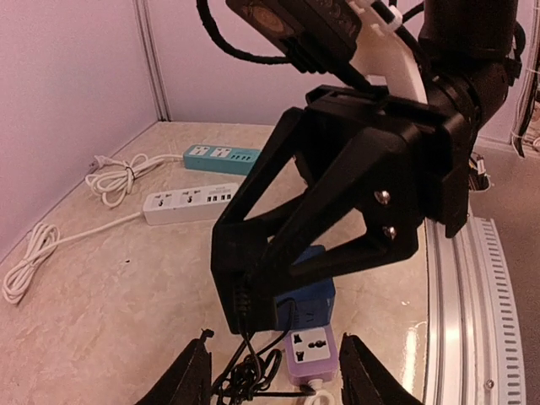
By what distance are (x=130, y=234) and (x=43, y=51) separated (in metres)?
0.457

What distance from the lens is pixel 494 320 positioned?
0.886 ft

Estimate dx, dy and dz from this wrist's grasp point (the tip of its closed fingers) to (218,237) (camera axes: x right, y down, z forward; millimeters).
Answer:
(-25, -35, 43)

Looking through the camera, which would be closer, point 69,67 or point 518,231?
point 518,231

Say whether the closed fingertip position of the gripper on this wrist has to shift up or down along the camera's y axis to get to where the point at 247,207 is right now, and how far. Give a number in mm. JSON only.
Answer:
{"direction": "up", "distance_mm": 49}

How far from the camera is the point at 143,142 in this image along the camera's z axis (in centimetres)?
72.7

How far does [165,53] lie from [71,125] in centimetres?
36.2

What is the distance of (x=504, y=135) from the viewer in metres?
0.590

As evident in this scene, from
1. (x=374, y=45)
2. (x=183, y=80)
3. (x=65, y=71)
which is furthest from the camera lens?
(x=183, y=80)

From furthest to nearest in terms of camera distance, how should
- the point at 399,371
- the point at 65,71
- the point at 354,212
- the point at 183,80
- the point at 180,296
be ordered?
the point at 183,80 → the point at 65,71 → the point at 354,212 → the point at 180,296 → the point at 399,371

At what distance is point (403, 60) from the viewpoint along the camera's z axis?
0.103 metres

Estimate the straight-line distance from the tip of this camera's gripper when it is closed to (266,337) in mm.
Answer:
229

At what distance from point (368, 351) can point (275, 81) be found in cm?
74.2

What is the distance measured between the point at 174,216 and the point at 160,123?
479mm

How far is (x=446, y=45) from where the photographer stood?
127 millimetres

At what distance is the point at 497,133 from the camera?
1.960 ft

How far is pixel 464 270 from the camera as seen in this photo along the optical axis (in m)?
0.336

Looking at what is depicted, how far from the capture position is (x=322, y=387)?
251mm

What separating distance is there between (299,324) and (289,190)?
278 mm

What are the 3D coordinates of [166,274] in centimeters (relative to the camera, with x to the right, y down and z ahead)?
(-14.2, 9.7, 38.2)

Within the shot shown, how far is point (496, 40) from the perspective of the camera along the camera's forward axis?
0.366 ft

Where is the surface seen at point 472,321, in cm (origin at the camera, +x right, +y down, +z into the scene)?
(23.9, 13.9, 27.7)

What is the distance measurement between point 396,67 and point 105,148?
0.769m

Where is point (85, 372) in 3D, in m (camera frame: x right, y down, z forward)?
(-0.218, 0.199, 0.264)

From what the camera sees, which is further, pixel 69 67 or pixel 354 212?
pixel 69 67

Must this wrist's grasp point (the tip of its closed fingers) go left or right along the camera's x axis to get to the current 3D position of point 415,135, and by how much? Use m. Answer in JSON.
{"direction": "right", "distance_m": 0.051}

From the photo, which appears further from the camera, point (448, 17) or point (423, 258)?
point (423, 258)
